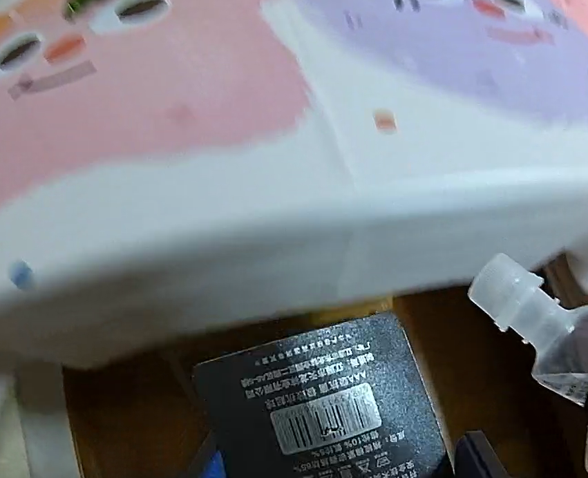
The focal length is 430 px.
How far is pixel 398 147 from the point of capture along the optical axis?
234mm

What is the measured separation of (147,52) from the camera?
0.903 ft

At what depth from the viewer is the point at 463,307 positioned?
90.0 cm

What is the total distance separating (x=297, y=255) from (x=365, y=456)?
145mm

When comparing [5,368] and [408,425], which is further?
[5,368]

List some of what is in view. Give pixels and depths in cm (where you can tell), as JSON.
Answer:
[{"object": "clear plastic bottle", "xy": [570, 348]}, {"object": "table", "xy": [203, 251], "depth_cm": 20.7}, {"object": "flat black box", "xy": [325, 438], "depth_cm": 9.6}]

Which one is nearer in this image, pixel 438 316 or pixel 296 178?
pixel 296 178

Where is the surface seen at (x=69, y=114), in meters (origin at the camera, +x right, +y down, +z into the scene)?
(-0.147, -0.088, 0.246)

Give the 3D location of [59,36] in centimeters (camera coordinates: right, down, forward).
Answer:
(-20.1, -18.4, 29.6)

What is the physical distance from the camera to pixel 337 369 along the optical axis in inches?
4.04

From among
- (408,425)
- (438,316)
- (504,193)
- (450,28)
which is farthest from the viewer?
(438,316)

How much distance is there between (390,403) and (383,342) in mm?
16

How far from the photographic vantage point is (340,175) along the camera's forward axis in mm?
222

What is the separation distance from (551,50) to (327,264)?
11.68 inches

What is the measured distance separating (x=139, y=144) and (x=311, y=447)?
196 millimetres

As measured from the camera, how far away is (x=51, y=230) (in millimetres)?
203

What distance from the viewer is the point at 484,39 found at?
0.306 metres

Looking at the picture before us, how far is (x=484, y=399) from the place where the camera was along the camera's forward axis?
0.797 m
